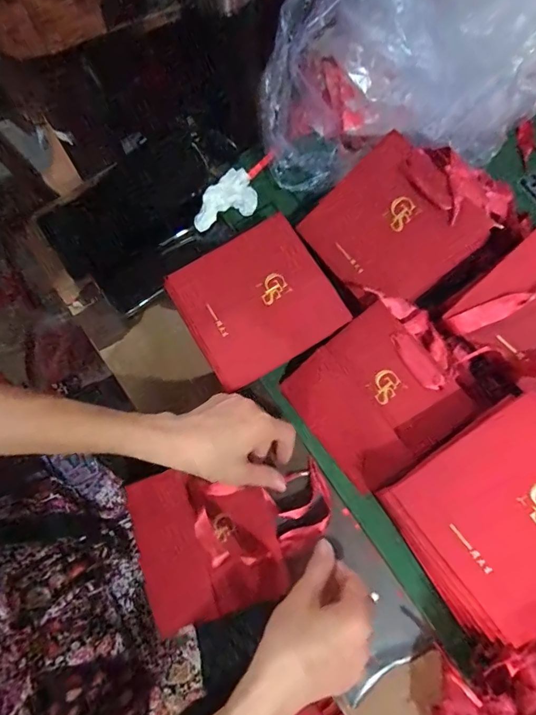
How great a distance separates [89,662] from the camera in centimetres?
40.3

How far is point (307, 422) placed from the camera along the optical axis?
0.440m

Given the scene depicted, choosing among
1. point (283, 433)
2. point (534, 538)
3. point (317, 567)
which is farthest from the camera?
point (283, 433)

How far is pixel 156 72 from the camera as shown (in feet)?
1.543

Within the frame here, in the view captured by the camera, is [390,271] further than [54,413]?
Yes

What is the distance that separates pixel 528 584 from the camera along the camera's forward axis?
332 millimetres

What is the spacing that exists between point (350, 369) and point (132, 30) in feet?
1.296

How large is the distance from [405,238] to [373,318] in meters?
0.090

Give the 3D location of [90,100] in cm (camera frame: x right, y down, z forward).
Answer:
(-20.4, -29.5, 47.5)

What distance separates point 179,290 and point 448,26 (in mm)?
387

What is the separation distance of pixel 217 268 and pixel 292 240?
3.29 inches

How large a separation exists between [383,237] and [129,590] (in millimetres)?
475

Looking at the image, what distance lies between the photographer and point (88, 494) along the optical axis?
19.38 inches

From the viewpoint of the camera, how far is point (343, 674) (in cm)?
32.5

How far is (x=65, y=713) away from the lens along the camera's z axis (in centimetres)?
38.6

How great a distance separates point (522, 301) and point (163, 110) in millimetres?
470

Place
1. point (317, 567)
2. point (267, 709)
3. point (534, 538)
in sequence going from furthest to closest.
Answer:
1. point (317, 567)
2. point (534, 538)
3. point (267, 709)

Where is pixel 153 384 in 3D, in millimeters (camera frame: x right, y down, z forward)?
(-127, 29, 466)

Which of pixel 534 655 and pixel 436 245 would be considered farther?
pixel 436 245

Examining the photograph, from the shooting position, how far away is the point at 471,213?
0.402m

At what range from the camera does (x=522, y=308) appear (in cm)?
39.3

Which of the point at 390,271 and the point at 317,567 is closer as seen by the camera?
the point at 317,567

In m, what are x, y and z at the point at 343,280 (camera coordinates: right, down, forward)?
(0.080, -0.082, 0.452)
